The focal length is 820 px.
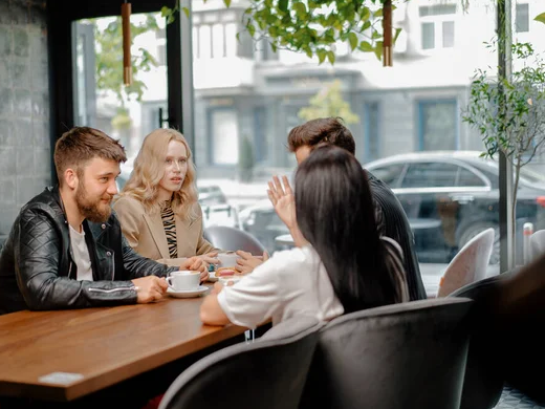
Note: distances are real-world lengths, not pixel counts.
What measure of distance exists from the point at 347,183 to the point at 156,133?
213 centimetres

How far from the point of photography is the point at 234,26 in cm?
591

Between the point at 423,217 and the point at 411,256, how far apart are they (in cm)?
268

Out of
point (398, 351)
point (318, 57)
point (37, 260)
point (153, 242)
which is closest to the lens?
point (398, 351)

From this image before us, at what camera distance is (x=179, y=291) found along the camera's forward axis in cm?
283

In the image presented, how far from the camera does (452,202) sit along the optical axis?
5.44m

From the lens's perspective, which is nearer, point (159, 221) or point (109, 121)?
point (159, 221)

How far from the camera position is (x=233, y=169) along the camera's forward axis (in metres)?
6.05

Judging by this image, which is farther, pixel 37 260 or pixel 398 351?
pixel 37 260

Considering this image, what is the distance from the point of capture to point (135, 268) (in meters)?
3.22

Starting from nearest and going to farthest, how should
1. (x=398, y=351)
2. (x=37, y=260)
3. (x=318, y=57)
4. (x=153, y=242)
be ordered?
(x=398, y=351) → (x=37, y=260) → (x=153, y=242) → (x=318, y=57)

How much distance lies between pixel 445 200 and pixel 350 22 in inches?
53.8

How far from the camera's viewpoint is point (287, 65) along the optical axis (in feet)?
19.1

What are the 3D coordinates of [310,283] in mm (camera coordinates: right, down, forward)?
(98, 203, 2098)

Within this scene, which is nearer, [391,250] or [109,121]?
[391,250]

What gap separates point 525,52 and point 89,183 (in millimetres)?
3052

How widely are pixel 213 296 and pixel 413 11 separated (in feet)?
11.8

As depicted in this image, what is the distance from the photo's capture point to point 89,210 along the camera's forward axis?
9.33ft

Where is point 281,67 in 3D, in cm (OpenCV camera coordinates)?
(6, -98, 586)

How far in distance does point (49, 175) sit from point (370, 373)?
4.38 meters

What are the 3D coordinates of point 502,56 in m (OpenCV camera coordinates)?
(1.40, -0.90, 5.01)

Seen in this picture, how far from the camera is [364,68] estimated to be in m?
5.75

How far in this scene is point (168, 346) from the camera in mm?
2063
